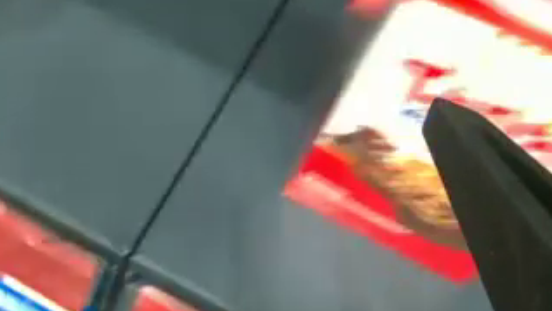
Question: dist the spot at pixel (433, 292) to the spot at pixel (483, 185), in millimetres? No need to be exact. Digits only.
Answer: 200

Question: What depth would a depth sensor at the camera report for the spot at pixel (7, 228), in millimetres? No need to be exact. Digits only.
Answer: 258

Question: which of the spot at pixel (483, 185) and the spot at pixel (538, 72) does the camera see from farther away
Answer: spot at pixel (538, 72)

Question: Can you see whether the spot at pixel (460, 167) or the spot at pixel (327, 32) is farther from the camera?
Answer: spot at pixel (327, 32)

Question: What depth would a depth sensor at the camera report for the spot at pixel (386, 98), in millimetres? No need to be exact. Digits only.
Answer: 234

